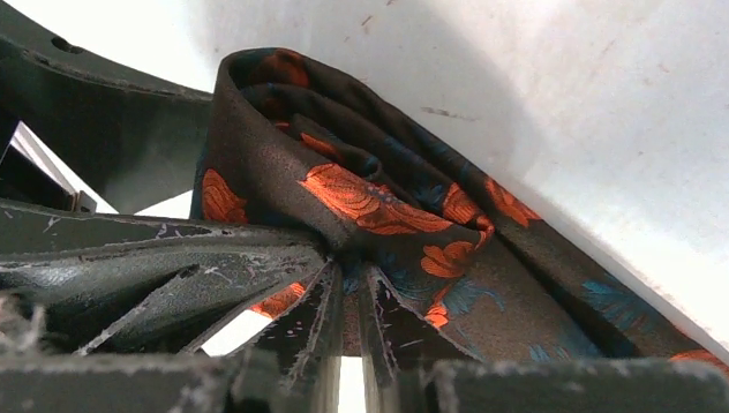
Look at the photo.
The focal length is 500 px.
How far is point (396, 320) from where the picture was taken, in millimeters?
It's about 97 mm away.

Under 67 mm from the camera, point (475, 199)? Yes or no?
no

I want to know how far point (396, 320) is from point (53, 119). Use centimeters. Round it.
About 13 cm, straight-line.

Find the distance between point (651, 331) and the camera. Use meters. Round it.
Its depth is about 0.13 m.

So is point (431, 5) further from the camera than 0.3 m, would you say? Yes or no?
no

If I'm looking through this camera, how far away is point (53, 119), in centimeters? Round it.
16 cm, roughly.

